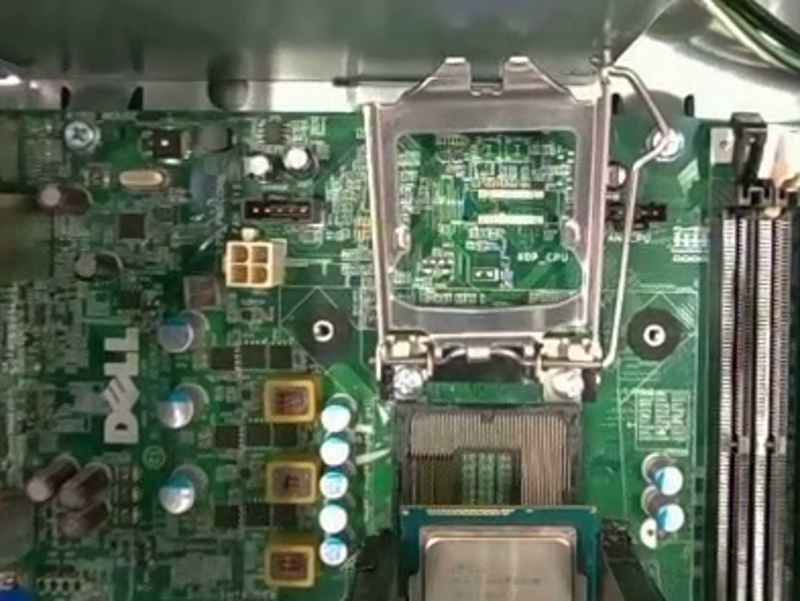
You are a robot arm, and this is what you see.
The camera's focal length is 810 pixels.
Tell me if the metal socket bracket @ (x=556, y=333) would slide into a 0.1 m opening without touching the sides. (yes/no)
Yes

